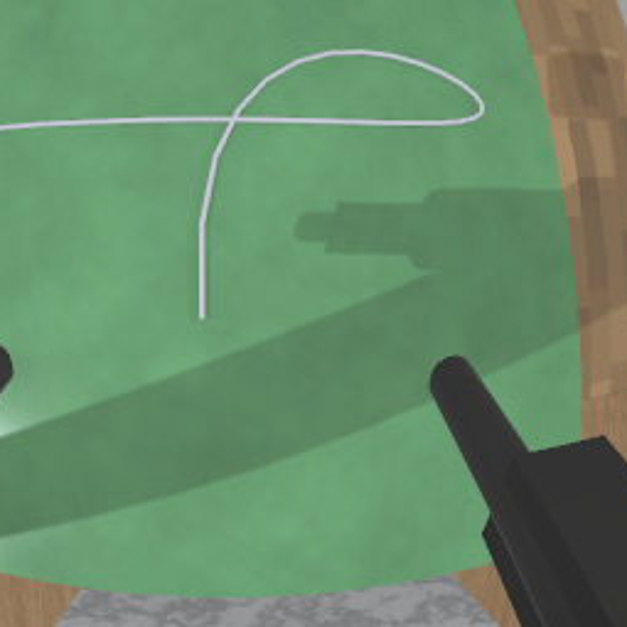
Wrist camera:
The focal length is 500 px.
- Could you estimate how far pixel (x=116, y=463) is from the camera? No need to be exact.
- 25 centimetres
- Could you estimate how far pixel (x=65, y=163) is from the camera? No need to be exact.
- 24 centimetres
- Could you estimate how far pixel (x=283, y=340) is from the camera? No need to be exact.
- 26 centimetres
- Could you estimate how far pixel (x=458, y=165) is from the camera? No need to be exact.
- 27 centimetres
- Could you estimate how far pixel (x=345, y=387) is from the camera? No need to be exact.
- 26 centimetres
- Could you estimate how far pixel (x=497, y=608) is from the camera? No need to be exact.
- 124 centimetres
- Pixel (x=352, y=256) — depth? No need to be exact.
- 26 centimetres
